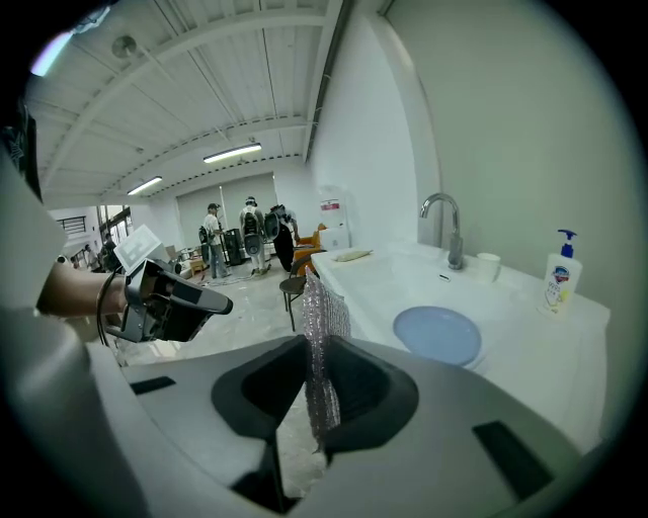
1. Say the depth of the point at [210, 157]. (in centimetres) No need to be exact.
213 cm.
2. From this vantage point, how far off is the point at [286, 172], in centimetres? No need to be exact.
369 cm.
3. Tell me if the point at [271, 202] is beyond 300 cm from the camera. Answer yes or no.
Yes.
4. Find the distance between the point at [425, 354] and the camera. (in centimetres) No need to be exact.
32 cm.
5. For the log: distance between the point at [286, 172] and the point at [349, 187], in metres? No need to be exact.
3.02 m.
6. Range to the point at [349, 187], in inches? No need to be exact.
57 in.
